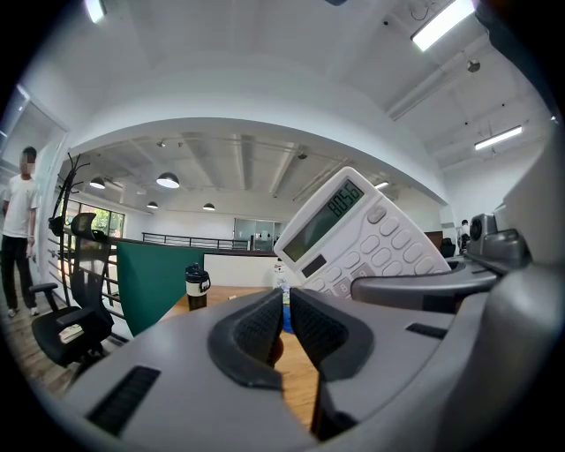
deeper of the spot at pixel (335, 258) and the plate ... Can't see any plate.
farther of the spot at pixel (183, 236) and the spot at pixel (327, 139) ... spot at pixel (183, 236)
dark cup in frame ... Yep.
